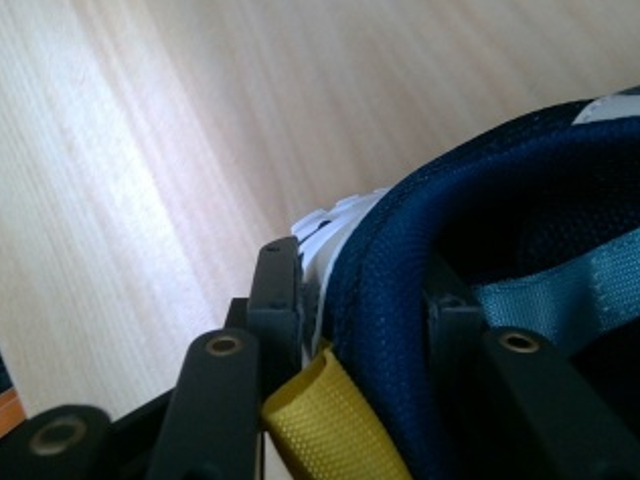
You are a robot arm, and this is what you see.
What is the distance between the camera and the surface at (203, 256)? Around 0.171m.
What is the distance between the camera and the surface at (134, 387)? Around 0.168m.
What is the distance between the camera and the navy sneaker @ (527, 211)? Around 0.095m.
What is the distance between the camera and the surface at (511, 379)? Around 0.061m.
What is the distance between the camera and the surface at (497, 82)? Around 0.175m.
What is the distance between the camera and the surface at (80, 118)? Around 0.176m.
